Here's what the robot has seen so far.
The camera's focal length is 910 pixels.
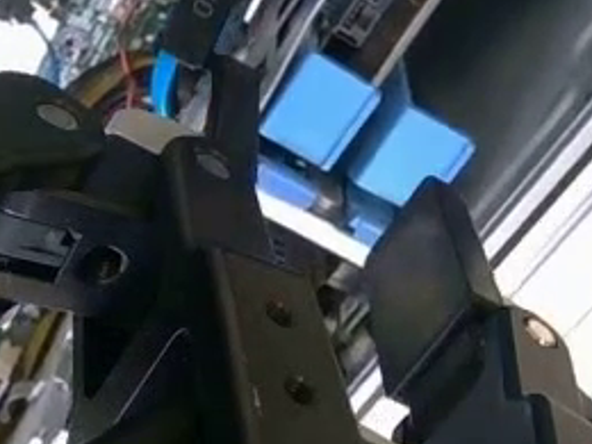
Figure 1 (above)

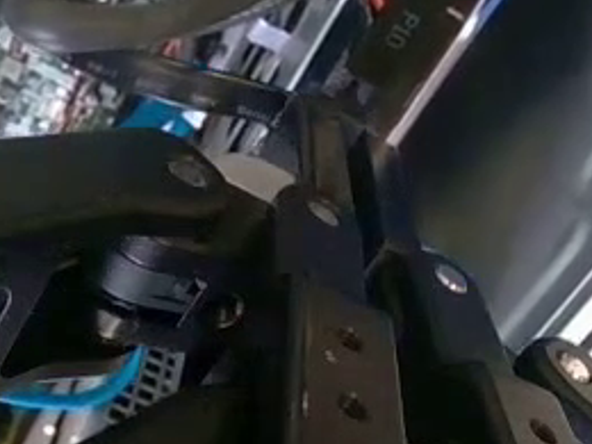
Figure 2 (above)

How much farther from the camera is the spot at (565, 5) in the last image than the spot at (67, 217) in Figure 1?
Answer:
13.6 centimetres.
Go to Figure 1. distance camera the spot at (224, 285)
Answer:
9.2 centimetres.
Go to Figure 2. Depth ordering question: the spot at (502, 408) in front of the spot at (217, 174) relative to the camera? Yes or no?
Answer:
Yes.
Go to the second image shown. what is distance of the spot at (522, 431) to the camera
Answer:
9.3 centimetres.
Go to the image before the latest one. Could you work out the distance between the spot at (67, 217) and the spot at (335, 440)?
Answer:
4.5 centimetres.
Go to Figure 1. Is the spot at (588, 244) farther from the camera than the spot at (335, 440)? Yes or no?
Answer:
Yes.
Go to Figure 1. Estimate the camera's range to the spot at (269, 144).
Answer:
23.9 centimetres.
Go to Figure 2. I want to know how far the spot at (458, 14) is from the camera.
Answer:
16.4 centimetres.
